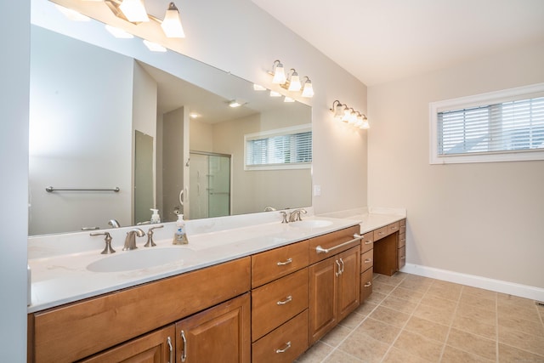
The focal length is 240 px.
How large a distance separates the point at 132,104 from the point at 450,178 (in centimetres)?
341

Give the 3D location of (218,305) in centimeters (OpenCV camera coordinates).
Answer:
(-24, 55, 108)

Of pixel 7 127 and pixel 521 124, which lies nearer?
pixel 7 127

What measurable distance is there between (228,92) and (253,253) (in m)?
1.22

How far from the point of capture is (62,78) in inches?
43.6

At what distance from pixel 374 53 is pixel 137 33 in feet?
7.96

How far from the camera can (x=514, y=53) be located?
8.63ft

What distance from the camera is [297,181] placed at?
2.43m

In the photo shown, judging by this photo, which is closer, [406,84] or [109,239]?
[109,239]

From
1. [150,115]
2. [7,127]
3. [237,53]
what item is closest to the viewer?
[7,127]

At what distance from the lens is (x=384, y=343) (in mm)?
1812

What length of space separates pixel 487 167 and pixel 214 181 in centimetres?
304

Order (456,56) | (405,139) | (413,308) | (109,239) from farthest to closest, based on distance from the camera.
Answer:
(405,139)
(456,56)
(413,308)
(109,239)

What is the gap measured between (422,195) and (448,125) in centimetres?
94

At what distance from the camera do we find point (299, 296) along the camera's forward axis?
153 cm

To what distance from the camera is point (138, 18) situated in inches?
49.4

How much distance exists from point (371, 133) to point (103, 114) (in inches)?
131

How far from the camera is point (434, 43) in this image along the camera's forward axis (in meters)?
2.52

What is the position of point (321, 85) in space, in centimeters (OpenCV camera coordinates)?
(55, -107, 271)

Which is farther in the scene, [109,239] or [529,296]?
[529,296]

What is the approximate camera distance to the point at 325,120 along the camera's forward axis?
2762mm

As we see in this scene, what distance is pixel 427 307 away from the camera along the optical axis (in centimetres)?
235

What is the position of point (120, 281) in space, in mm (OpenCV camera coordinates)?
(-511, 338, 819)
